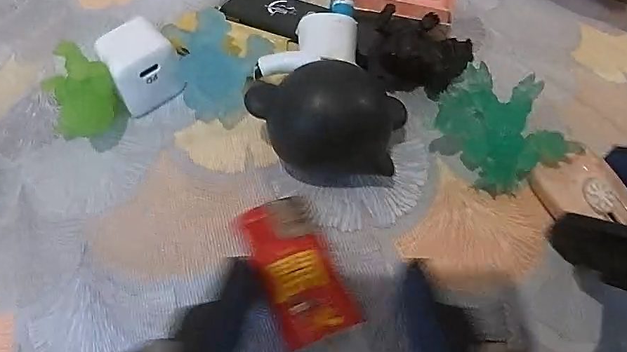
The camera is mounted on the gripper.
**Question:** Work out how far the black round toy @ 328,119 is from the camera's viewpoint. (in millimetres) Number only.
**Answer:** 127

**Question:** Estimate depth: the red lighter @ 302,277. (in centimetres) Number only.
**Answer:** 12

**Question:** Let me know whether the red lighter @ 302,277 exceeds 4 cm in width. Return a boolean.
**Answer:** False

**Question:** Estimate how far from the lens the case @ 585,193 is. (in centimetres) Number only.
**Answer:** 13

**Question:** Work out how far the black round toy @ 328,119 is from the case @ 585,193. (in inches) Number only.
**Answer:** 4

